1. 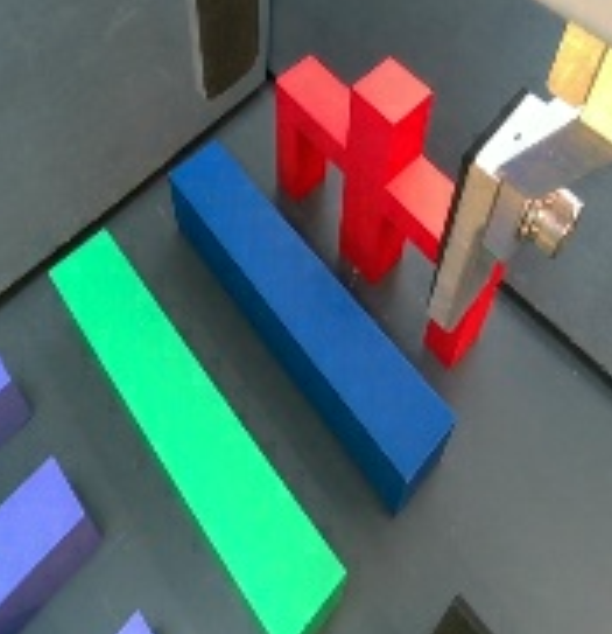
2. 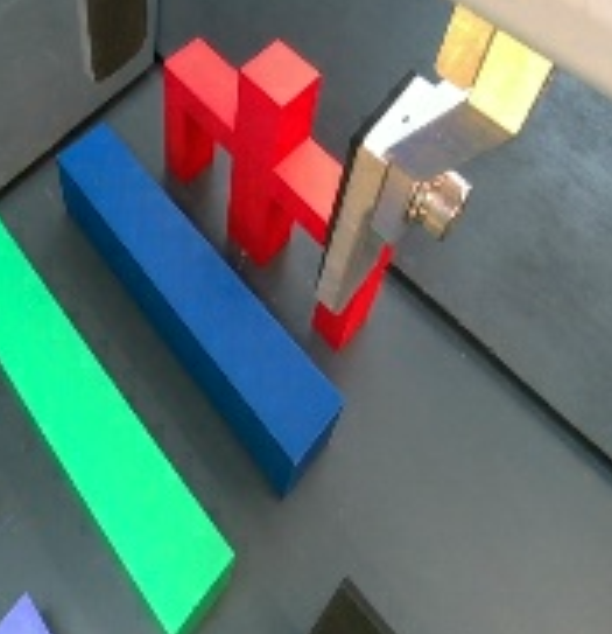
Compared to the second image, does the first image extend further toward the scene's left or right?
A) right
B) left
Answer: B
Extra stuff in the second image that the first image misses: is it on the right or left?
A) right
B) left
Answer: A
